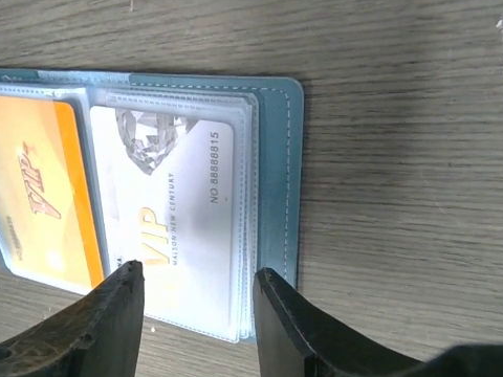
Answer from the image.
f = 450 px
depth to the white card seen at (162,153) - 15.7 centimetres.
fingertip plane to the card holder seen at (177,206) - 2.8 centimetres.
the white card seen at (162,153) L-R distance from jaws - 1.2 centimetres left.
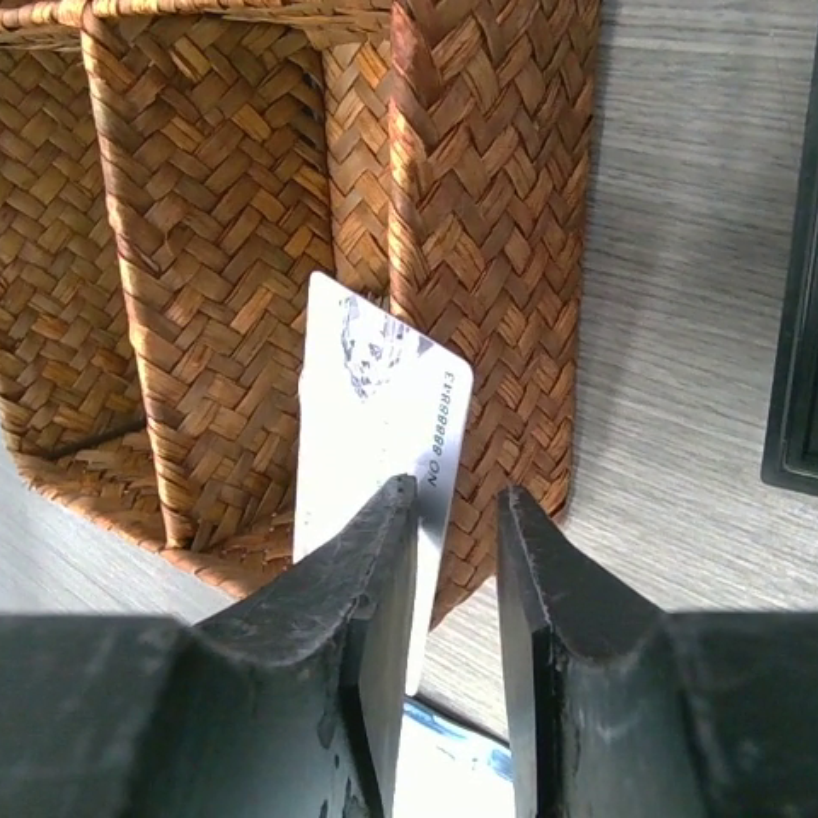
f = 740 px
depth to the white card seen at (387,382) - 15.3 centimetres.
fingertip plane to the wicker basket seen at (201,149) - 10.3 centimetres.
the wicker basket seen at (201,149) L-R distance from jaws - 7.1 centimetres left.
